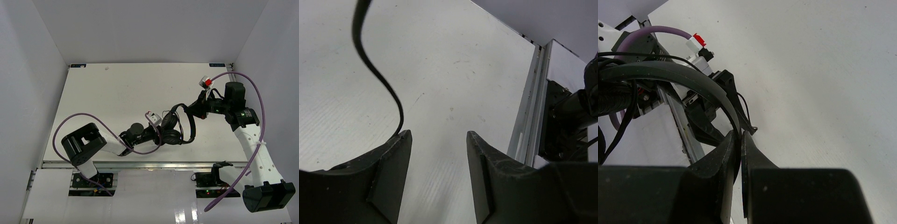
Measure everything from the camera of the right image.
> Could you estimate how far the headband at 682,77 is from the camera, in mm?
110 mm
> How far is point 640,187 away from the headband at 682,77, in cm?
8.8 cm
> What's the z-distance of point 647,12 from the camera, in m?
0.719 m
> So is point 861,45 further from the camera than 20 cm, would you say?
Yes
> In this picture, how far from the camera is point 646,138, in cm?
50.6 cm
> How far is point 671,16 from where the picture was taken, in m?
0.654 m
